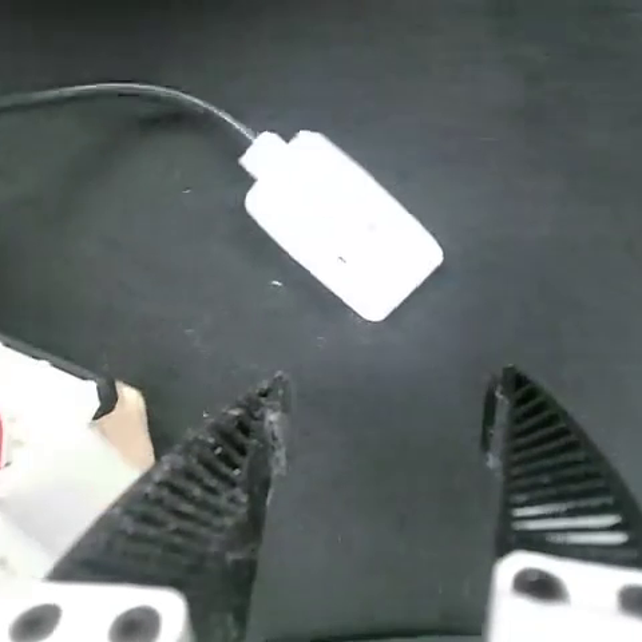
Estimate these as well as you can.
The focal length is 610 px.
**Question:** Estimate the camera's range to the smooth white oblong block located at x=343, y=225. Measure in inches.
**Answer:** It's about 7.2 in away.

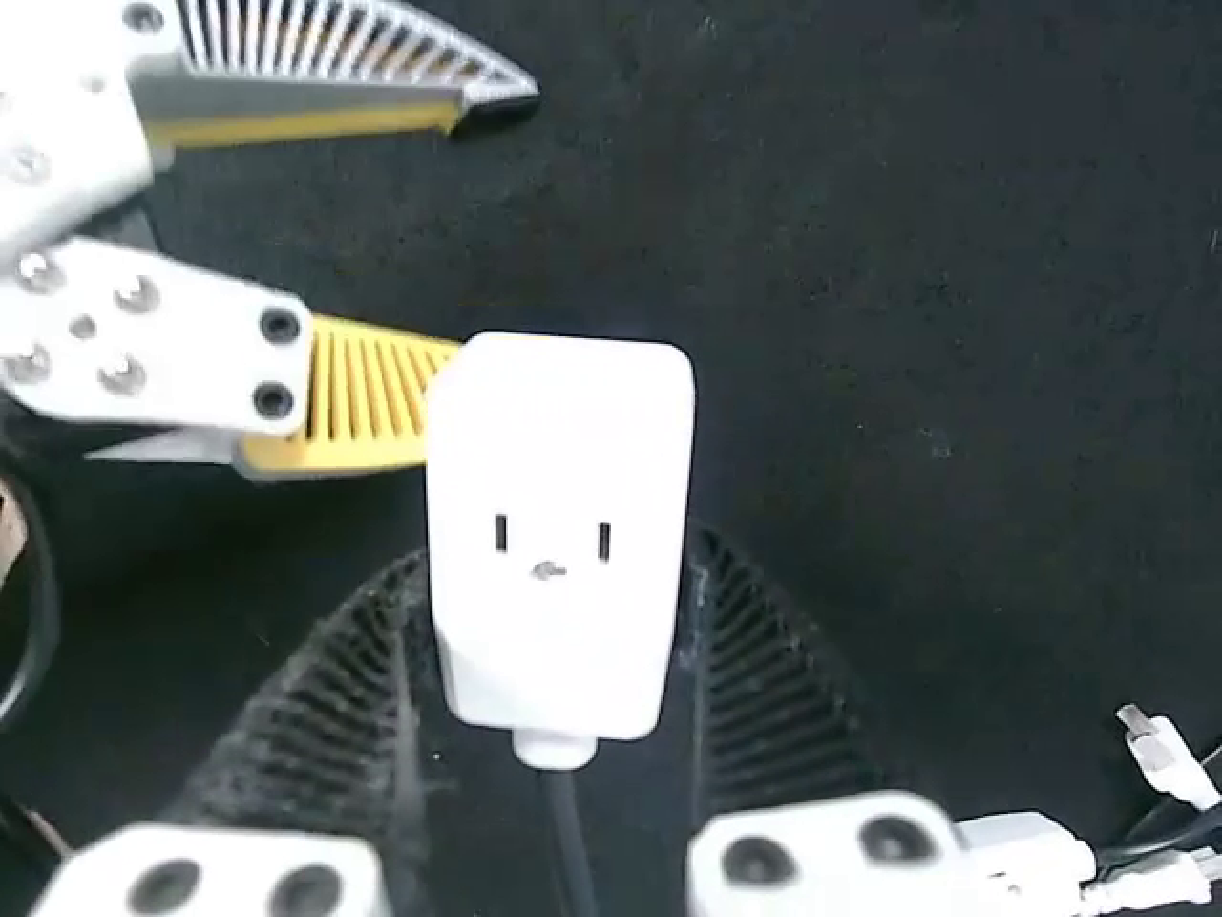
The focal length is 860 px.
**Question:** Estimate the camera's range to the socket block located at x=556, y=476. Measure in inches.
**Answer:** It's about 4.3 in away.

